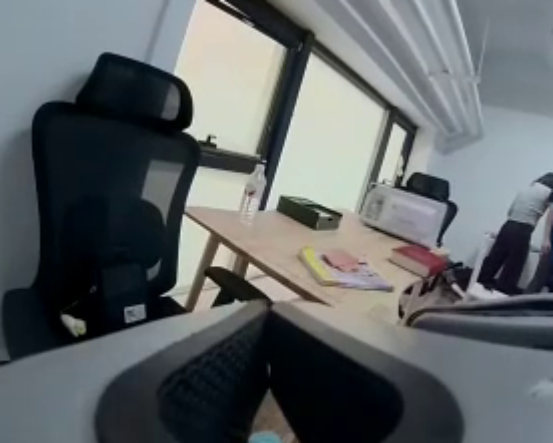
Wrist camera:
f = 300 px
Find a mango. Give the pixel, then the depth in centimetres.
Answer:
not in view
The spot at column 371, row 141 from the spot at column 319, row 181, distance, in centimetres?
Answer:
94.6 centimeters
Give a pixel on a chair, and its distance along the optical axis in centimetres.
Answer:
column 107, row 199, 78.9 centimeters
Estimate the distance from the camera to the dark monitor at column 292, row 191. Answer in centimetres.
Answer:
dark monitor not found
How far do you reckon the spot at column 415, row 211 is from the spot at column 33, row 95, in centimetres?
Answer:
175.9 centimeters
